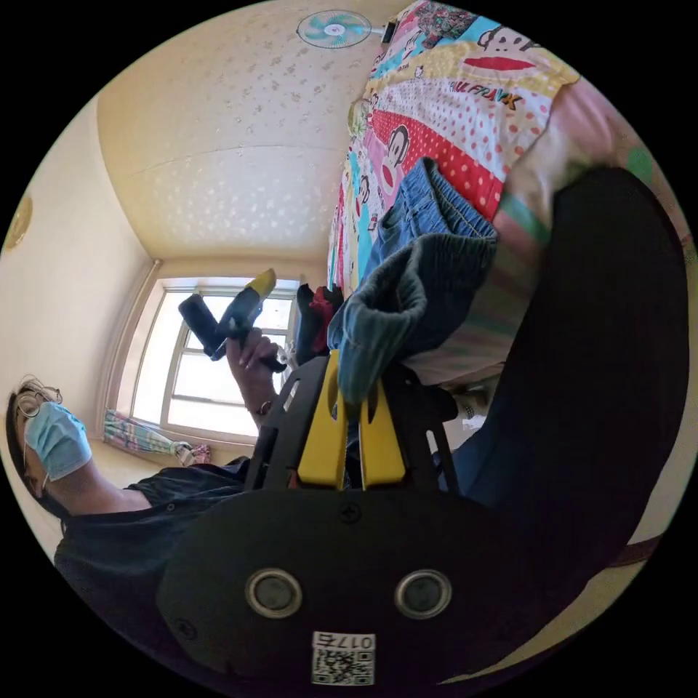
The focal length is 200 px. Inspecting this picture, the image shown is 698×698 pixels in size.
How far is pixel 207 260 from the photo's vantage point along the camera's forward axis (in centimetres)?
209.2

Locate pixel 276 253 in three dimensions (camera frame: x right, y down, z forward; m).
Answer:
(-0.877, -1.256, 2.191)

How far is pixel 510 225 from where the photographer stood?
4.99 inches

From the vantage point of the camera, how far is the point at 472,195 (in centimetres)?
14.4

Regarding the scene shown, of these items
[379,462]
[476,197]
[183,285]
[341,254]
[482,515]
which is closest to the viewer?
[482,515]

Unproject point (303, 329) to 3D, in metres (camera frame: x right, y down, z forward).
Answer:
(-0.196, -0.122, 0.857)

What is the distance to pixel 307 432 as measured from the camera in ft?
0.24

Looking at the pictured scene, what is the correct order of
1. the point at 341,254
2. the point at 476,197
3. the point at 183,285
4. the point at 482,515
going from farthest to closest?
1. the point at 183,285
2. the point at 341,254
3. the point at 476,197
4. the point at 482,515

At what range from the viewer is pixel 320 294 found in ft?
3.10

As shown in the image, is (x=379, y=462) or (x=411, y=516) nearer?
(x=411, y=516)

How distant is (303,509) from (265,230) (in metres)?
2.48

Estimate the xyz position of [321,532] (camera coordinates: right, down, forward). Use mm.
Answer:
(-7, 44, 40)

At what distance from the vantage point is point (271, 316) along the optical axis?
2.33 metres

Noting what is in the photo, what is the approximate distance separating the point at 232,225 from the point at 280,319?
123.4 cm

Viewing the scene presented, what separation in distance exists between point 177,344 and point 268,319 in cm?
119.0

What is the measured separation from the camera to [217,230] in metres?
1.75

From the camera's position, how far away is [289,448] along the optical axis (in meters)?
0.07

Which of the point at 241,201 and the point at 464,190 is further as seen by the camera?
the point at 241,201

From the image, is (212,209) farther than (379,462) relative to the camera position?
Yes

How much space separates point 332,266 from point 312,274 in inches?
39.56

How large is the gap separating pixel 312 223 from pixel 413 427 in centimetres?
229.5

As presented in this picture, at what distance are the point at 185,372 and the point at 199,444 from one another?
87.3 cm

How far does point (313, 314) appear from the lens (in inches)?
33.58
